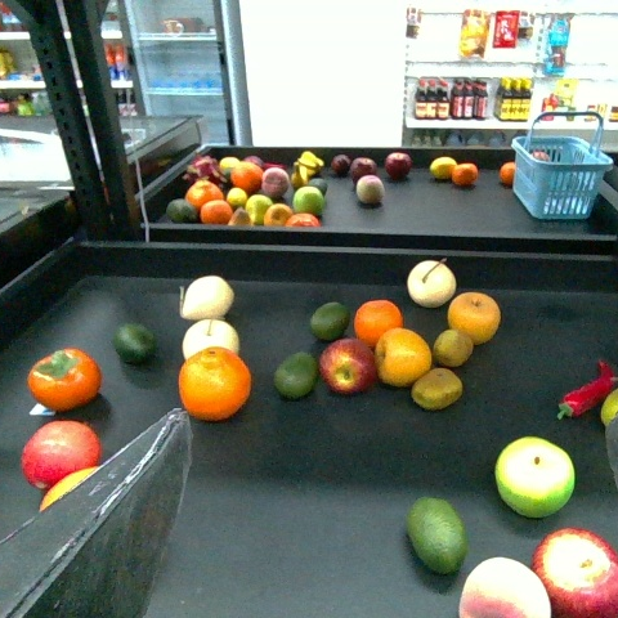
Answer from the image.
<question>how far in front of the tool tip is the green avocado, along the approach
[a] 37.2 centimetres
[b] 16.5 centimetres
[c] 24.8 centimetres</question>
<answer>[c] 24.8 centimetres</answer>
<question>The gripper must shift which way to line up with the green avocado, left or right?
[a] left
[b] right</question>
<answer>[b] right</answer>
<question>Per the end effector's camera, does it need to go up or down to point at the green avocado?
[a] down
[b] up</question>
<answer>[a] down</answer>
